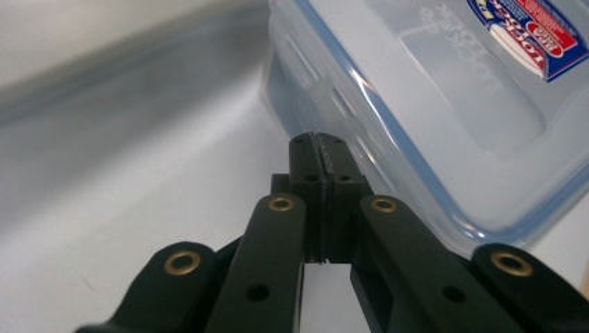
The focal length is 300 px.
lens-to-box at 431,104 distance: 19 cm
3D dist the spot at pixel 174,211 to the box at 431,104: 16 cm
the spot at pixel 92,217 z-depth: 12 cm
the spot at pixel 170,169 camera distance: 13 cm
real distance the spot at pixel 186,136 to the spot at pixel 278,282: 11 cm
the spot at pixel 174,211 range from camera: 13 cm
